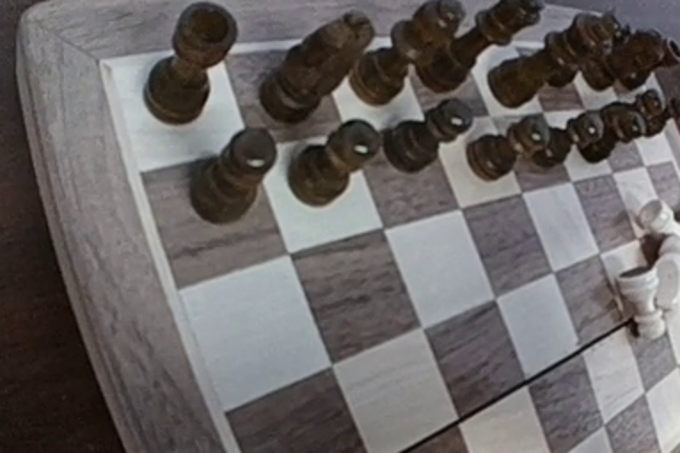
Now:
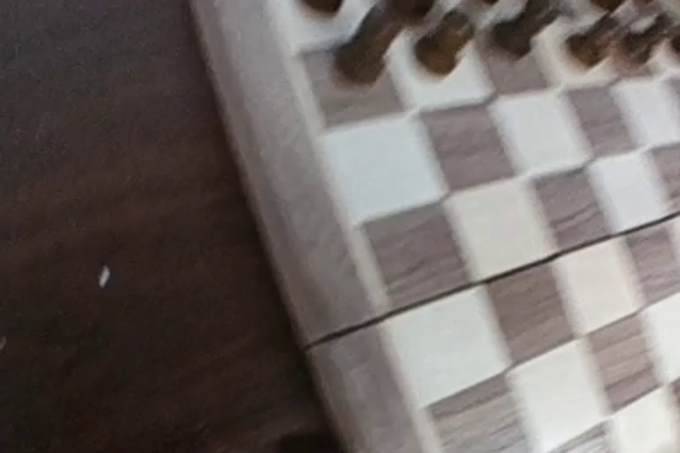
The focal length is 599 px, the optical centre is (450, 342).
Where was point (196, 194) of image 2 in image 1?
[24, 359]
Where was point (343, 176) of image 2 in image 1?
[205, 349]
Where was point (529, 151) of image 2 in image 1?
[429, 293]
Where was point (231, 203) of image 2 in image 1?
[68, 370]
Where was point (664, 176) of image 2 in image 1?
[574, 303]
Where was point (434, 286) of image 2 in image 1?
out of view
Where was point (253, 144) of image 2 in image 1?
[89, 309]
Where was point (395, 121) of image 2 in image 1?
[270, 265]
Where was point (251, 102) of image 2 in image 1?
[85, 249]
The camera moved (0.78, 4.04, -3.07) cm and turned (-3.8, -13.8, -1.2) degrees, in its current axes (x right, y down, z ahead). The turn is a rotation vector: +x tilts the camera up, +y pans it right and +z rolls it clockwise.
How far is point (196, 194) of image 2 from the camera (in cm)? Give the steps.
In image 1: (24, 359)
Lens distortion: too large to triangulate
Depth ~ 17.5 cm
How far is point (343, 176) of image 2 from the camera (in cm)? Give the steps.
In image 1: (205, 349)
Lens distortion: too large to triangulate
Depth ~ 16.9 cm
